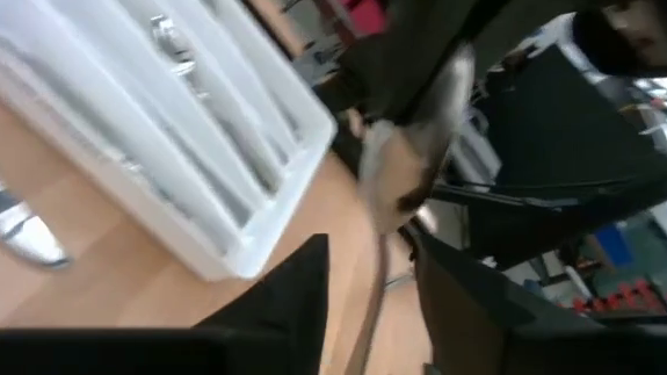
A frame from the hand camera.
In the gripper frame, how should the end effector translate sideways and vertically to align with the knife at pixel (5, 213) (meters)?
0.213 meters left, then 0.036 meters down.

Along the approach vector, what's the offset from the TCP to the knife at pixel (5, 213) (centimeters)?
~10.8 centimeters.

